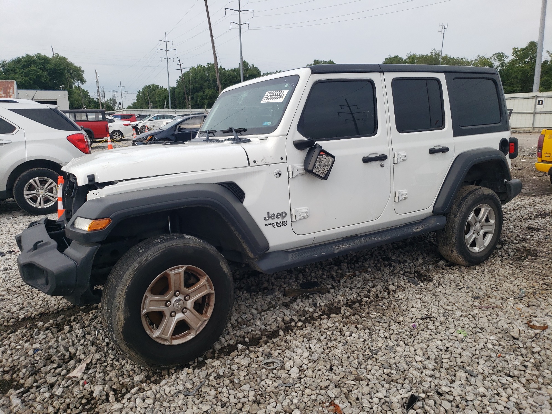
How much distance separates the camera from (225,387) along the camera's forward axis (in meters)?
2.45

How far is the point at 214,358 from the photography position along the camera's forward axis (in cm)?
276

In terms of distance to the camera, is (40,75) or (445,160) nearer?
(445,160)

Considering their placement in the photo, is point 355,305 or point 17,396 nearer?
point 17,396

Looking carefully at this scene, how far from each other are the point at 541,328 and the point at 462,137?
197cm

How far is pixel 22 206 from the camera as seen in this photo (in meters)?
6.48

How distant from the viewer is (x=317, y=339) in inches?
116

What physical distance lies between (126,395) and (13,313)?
5.82ft

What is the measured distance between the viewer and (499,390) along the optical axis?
2361mm

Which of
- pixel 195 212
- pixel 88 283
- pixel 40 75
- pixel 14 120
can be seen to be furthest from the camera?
pixel 40 75

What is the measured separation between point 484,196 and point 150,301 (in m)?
3.55

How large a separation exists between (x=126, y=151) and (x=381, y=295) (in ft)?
8.67

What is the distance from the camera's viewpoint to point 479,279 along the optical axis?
153 inches

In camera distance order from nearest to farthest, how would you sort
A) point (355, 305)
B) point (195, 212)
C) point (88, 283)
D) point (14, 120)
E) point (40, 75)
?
point (88, 283)
point (195, 212)
point (355, 305)
point (14, 120)
point (40, 75)

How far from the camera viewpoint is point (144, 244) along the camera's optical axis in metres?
2.48

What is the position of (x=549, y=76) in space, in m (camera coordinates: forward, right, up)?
(47.38, 34.51, 16.52)

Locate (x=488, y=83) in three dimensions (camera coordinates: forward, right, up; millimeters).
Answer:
(4285, 2424, 1408)

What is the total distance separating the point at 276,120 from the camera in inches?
118

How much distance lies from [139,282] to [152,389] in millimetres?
726

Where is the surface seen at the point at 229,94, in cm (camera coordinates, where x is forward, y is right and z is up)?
(397, -49, 120)

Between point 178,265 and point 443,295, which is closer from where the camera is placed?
point 178,265

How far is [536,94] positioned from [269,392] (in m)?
27.1

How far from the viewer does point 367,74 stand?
11.0ft
